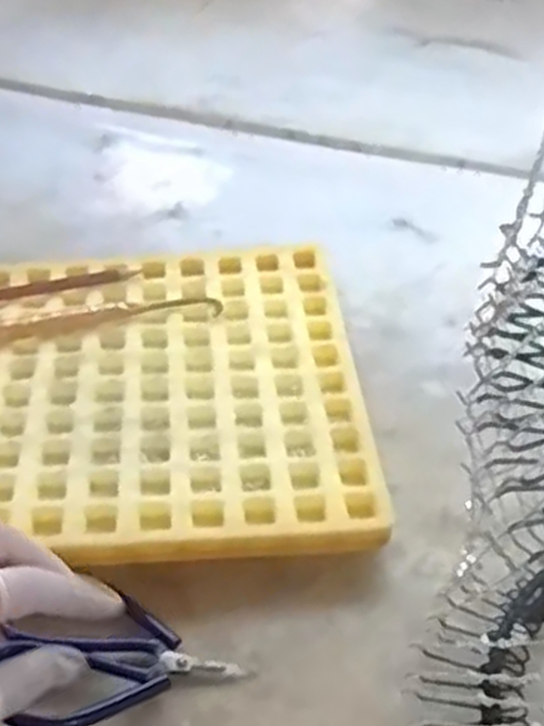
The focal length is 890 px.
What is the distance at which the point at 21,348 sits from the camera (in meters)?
0.520

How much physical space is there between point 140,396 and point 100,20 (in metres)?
0.525

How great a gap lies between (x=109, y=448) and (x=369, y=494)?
0.138 meters

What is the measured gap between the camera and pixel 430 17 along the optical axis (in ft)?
2.936

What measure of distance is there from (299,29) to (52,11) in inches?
9.46

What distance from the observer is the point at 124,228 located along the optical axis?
659mm

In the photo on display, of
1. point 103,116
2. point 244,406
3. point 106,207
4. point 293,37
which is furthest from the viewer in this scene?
point 293,37

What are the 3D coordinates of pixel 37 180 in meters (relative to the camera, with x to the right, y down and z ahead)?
(-0.174, -0.132, 0.692)

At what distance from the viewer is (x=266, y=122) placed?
0.766m

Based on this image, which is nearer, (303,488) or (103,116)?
(303,488)

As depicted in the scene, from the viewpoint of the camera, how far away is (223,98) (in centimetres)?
78.5

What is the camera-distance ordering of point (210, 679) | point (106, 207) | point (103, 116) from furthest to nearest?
point (103, 116) > point (106, 207) > point (210, 679)

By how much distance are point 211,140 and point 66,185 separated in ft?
0.413

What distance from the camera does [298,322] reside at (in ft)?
1.818

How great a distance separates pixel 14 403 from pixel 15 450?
0.111 ft

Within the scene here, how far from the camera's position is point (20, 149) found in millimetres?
732

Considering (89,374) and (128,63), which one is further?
(128,63)

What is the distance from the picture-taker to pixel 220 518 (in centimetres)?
42.4

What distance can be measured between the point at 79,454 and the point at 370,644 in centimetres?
17.9

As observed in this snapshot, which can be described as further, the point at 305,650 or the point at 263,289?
the point at 263,289

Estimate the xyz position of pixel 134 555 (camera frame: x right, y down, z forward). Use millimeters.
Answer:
(-64, 91, 411)

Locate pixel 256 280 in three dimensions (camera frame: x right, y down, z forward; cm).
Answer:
(-1.0, -5.0, 58.4)

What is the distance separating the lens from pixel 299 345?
535 millimetres
